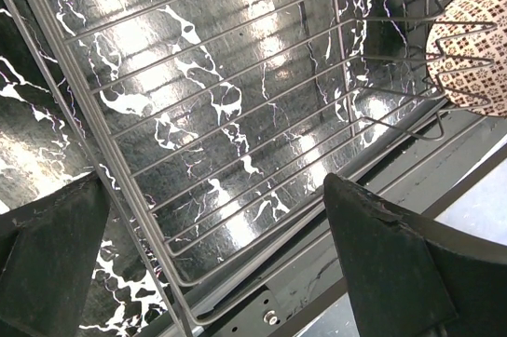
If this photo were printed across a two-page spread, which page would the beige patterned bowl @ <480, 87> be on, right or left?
right
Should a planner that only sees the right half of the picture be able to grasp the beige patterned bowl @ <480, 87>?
yes
